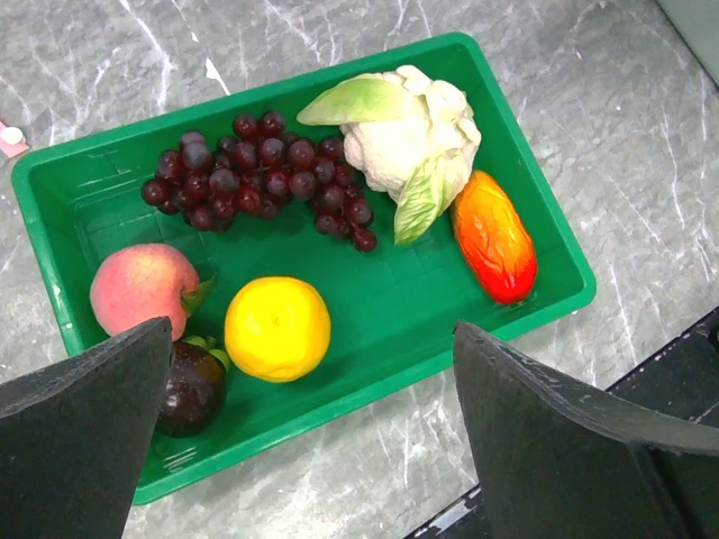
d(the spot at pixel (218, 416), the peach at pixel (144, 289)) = 0.119 m
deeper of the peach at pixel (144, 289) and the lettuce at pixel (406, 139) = the lettuce
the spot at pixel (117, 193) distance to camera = 0.380 m
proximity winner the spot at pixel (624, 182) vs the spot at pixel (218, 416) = the spot at pixel (218, 416)
